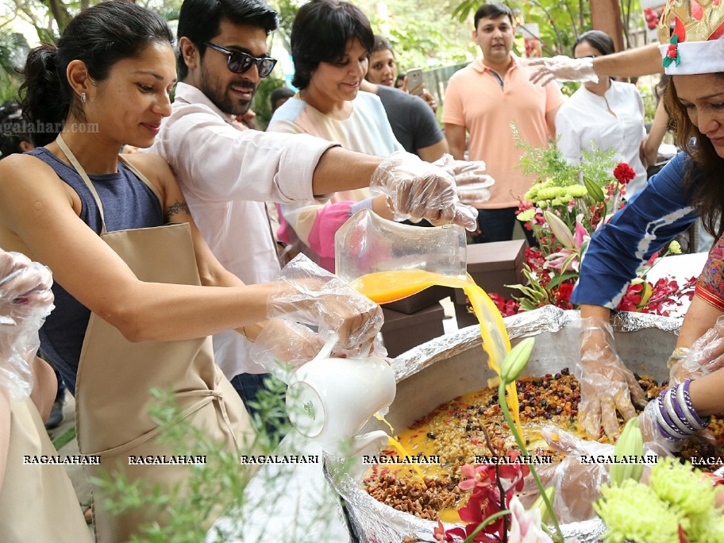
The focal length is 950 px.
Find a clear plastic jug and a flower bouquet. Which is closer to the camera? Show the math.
Clear plastic jug: at (398, 256), depth ≈ 162.8 cm
Flower bouquet: at (573, 230), depth ≈ 223.3 cm
Compare the depths: 162.8 < 223.3
Answer: clear plastic jug
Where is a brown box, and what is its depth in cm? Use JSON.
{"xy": [491, 272], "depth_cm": 264.2}
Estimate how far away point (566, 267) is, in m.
2.093
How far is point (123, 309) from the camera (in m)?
1.588
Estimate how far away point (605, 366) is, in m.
1.777
